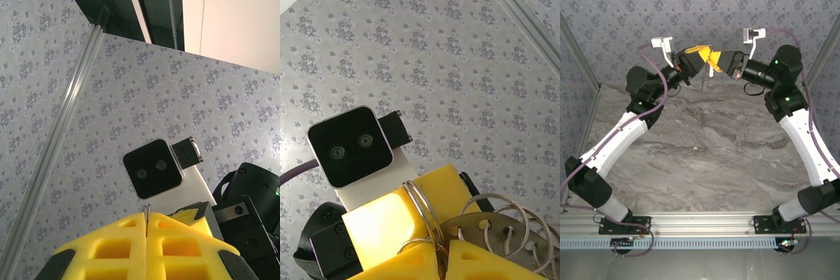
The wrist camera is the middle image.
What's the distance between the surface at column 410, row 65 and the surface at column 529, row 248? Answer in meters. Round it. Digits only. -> 0.67
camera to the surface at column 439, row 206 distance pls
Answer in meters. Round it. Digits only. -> 0.10
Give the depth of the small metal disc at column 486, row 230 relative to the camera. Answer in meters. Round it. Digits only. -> 0.10
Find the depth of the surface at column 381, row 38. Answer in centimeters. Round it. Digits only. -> 72
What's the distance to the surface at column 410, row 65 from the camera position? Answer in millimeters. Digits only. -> 731
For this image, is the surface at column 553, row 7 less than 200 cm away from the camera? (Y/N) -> Y
